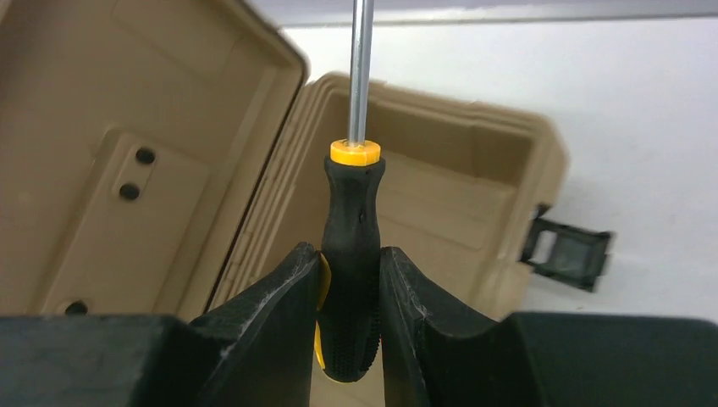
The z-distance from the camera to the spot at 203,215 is 34.1 cm.
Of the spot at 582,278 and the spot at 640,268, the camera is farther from the spot at 640,268.
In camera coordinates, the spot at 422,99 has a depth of 34.6 cm.
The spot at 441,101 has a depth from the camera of 33.7 cm.
